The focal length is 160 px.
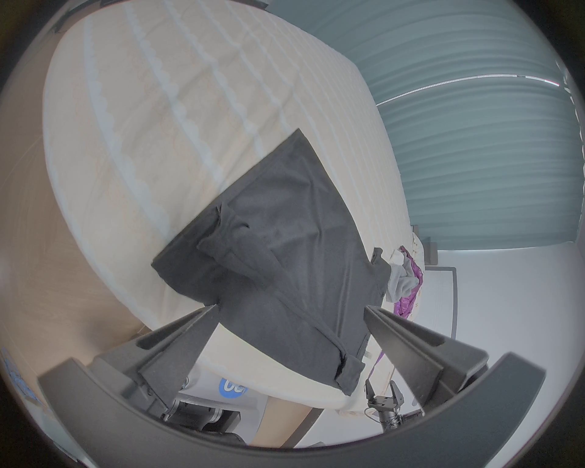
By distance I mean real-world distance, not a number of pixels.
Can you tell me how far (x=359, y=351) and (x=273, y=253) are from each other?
1.489 feet

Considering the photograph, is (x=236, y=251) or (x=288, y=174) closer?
(x=236, y=251)

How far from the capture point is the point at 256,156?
18.9cm

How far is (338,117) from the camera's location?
0.36 m

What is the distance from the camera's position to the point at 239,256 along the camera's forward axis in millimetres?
159

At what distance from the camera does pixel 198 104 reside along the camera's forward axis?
0.441 ft

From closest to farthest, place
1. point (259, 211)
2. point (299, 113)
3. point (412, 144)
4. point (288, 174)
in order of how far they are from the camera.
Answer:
point (259, 211) < point (288, 174) < point (299, 113) < point (412, 144)

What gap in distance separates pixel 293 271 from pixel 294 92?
333 mm

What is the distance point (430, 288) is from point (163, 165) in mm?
1969

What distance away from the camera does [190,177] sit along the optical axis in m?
0.14

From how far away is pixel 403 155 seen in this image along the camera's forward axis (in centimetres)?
118.5

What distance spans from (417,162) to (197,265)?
174.7cm

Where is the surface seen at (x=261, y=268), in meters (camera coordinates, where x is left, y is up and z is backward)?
(0.034, -0.040, -0.179)

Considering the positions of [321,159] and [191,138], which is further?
[321,159]

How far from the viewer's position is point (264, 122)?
198mm

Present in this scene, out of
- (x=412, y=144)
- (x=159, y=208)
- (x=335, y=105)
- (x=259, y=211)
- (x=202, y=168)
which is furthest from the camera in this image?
(x=412, y=144)

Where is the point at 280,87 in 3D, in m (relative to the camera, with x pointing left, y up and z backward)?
(0.020, 0.263, -0.221)

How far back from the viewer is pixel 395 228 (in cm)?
72.7

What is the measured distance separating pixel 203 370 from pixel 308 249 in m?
0.21

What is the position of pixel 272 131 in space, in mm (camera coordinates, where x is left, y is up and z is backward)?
(28, 151, -208)

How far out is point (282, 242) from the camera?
0.670 feet

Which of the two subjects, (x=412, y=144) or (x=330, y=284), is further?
(x=412, y=144)

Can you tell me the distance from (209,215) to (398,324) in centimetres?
16.6
